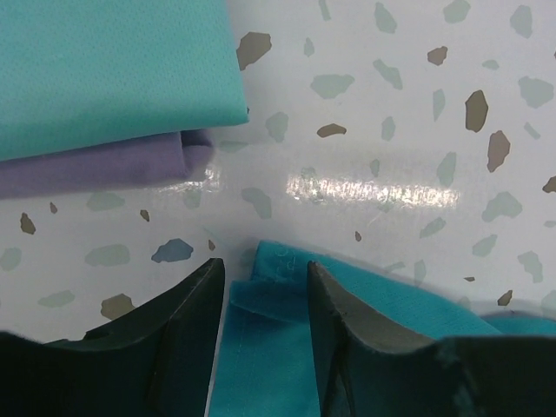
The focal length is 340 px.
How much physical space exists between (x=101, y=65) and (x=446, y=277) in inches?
6.94

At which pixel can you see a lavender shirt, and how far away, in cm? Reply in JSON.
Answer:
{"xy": [95, 165], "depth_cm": 12.9}

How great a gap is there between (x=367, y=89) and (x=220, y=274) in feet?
0.366

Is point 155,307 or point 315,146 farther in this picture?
point 315,146

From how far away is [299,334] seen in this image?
0.542 ft

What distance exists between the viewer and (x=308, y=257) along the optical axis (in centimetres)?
16.4

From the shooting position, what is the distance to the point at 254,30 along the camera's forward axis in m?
0.158

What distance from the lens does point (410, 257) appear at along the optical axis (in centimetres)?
17.2

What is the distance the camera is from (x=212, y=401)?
6.46 inches

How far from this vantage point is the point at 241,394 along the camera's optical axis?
6.49 inches

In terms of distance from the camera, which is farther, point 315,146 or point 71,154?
point 315,146

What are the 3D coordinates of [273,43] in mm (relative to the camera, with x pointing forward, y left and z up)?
(159, 5, 79)

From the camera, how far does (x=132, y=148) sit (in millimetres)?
128

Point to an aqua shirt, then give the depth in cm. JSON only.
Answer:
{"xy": [113, 61], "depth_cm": 10.4}

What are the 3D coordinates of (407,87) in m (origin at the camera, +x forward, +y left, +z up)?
(0.166, -0.061, 0.061)

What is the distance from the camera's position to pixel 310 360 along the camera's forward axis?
168mm

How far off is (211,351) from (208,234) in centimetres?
6.3
